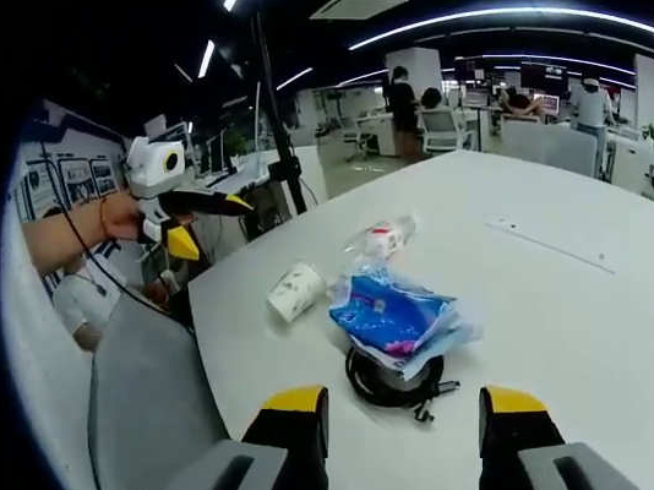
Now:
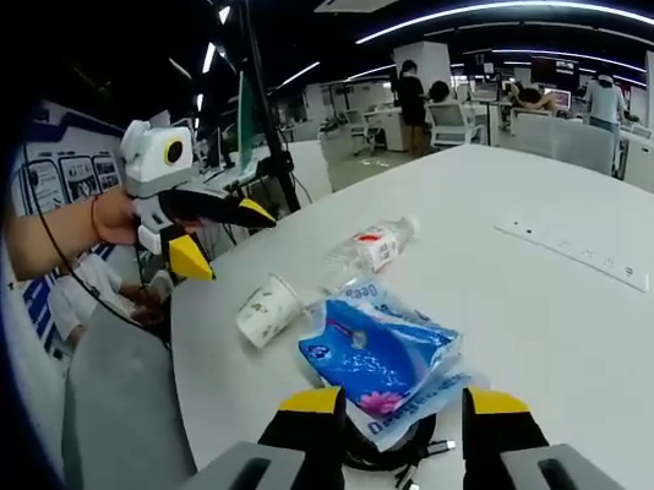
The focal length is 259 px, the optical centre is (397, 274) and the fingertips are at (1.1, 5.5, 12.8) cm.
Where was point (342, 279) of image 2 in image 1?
[358, 265]
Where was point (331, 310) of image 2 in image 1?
[356, 284]
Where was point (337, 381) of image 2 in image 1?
[365, 337]
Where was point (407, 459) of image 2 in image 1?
[421, 398]
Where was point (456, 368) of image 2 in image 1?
[457, 320]
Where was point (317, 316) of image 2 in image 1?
[342, 292]
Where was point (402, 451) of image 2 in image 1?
[417, 390]
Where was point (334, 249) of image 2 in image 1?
[349, 240]
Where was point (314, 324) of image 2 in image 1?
[337, 300]
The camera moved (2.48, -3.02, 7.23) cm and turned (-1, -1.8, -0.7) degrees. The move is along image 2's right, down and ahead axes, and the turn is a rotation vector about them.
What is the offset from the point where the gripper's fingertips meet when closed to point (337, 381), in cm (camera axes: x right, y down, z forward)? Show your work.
Same point in image 1: (365, 337)
Lens distortion: too large to triangulate
Depth by eye: about 20.4 cm
Right of the camera: about -5.1 cm
Down from the camera: about 9.2 cm
From the fingertips = (right, down, depth) - fingertips = (-5.1, 9.2, 20.4) - (1.1, 5.5, 12.8) = (-6.2, 3.7, 7.6) cm
Between the fingers? no
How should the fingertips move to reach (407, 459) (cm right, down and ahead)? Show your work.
Same point in image 1: (421, 398)
Lens distortion: too large to triangulate
Depth by eye: about 16.6 cm
Right of the camera: about 0.8 cm
Down from the camera: about 14.7 cm
From the fingertips = (right, down, depth) - fingertips = (0.8, 14.7, 16.6) - (1.1, 5.5, 12.8) = (-0.3, 9.2, 3.8) cm
Between the fingers? no
